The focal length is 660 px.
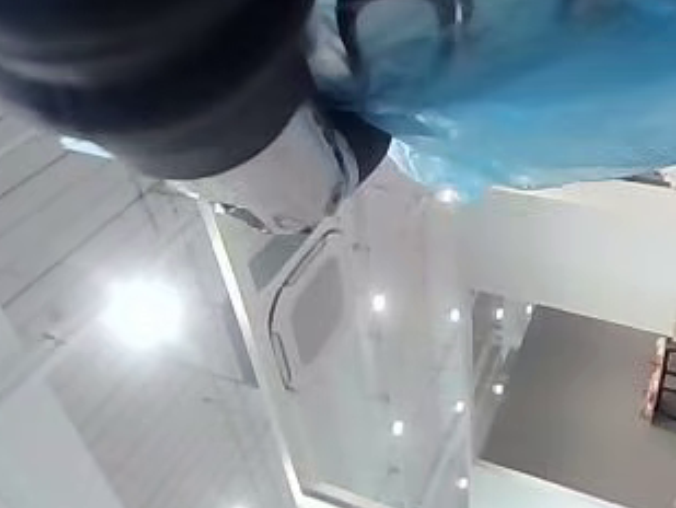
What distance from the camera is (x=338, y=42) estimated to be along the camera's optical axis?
0.088m

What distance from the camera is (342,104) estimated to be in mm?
99

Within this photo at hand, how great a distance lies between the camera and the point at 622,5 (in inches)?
2.68

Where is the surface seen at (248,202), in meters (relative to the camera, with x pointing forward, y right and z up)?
(0.106, -0.014, 0.008)

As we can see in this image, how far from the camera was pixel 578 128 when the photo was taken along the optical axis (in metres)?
0.090

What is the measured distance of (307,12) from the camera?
76 millimetres

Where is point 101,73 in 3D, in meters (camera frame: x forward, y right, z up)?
(0.066, -0.023, 0.018)

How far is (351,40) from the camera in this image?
89 millimetres

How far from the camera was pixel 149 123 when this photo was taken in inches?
2.95

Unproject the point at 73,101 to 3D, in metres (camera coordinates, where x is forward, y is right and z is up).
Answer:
(0.069, -0.027, 0.016)

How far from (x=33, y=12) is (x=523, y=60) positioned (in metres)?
0.056

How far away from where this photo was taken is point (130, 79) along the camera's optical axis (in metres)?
0.068

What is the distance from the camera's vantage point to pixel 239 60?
0.071 m
